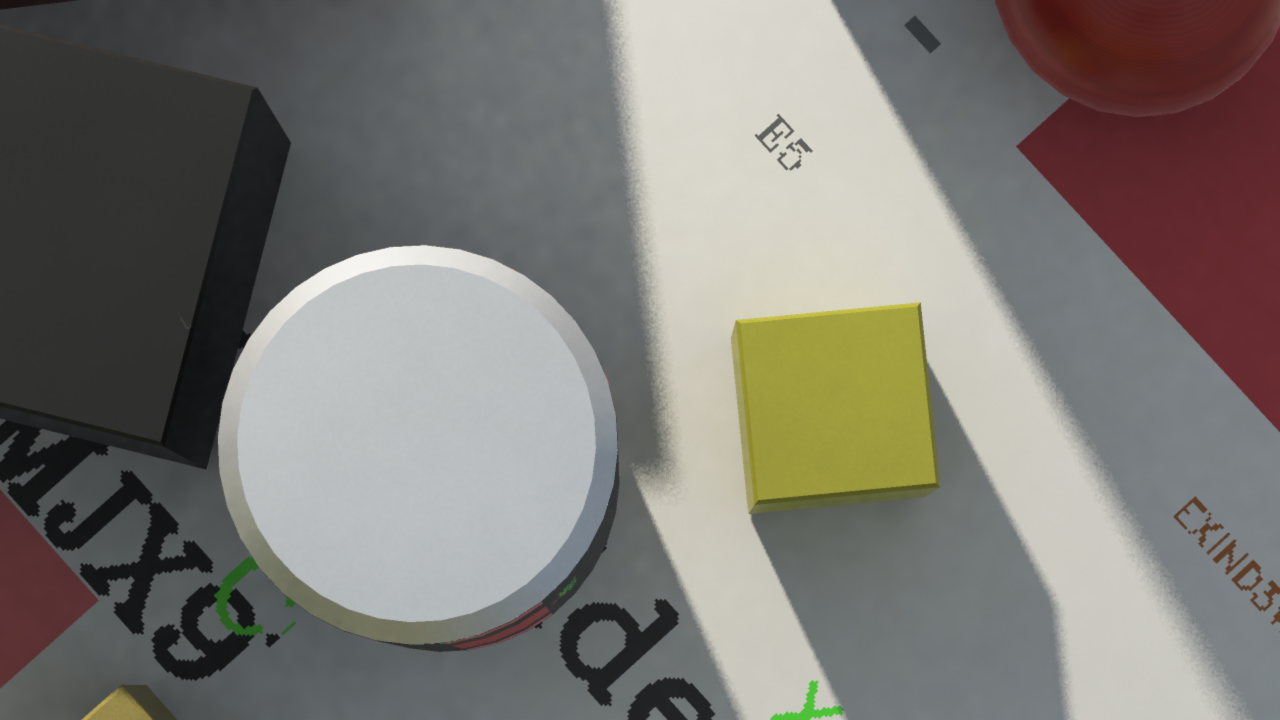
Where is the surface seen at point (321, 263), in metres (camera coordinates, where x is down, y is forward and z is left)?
(-0.021, 0.761, 0.069)

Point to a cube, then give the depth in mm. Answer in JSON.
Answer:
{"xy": [834, 408], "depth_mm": 720}

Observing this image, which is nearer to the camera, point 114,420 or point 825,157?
point 114,420

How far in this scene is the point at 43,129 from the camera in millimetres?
692

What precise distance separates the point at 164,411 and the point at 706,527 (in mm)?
130

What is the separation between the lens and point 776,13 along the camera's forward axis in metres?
0.767

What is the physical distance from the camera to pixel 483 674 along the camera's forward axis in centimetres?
75.3

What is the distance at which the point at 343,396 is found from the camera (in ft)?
2.127

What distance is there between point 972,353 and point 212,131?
17.5 centimetres

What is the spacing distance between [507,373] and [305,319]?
0.039 meters

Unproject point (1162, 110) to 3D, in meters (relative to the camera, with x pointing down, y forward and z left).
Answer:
(-0.052, 0.734, -0.109)

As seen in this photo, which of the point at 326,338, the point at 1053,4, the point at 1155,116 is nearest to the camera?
the point at 326,338

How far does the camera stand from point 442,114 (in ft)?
2.508

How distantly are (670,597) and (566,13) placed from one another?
0.129 metres

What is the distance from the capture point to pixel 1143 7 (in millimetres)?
711

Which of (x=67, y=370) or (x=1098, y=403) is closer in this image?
(x=67, y=370)

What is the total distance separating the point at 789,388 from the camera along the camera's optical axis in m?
0.721

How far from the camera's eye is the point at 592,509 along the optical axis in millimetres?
648
